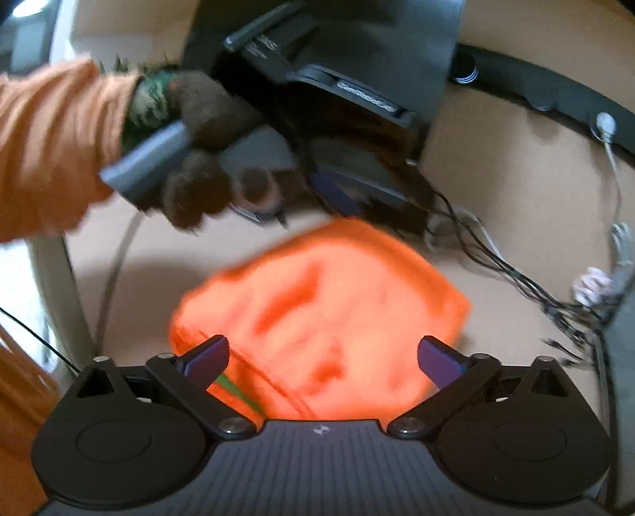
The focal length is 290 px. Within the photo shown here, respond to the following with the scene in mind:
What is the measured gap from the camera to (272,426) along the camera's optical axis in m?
0.055

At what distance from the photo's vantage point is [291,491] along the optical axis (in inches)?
1.46

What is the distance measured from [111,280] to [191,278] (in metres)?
0.093

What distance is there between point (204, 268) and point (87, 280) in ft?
0.460

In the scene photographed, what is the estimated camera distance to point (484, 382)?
0.231ft

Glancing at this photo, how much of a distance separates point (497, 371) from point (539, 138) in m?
0.513

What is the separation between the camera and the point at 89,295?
222 millimetres

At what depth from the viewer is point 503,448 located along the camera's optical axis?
42 mm

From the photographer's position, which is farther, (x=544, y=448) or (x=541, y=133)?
(x=541, y=133)

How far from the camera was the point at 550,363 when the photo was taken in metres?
0.072

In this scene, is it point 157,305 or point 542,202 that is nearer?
point 157,305

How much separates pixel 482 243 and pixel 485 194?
92mm

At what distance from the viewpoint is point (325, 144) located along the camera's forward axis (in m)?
0.189

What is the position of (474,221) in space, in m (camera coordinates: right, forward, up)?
(0.264, 0.522, 0.074)

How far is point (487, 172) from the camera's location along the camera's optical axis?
18.88 inches

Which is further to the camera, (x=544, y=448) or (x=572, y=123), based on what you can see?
(x=572, y=123)

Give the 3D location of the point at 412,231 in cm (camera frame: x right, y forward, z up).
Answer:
(12.7, 48.1, 4.7)
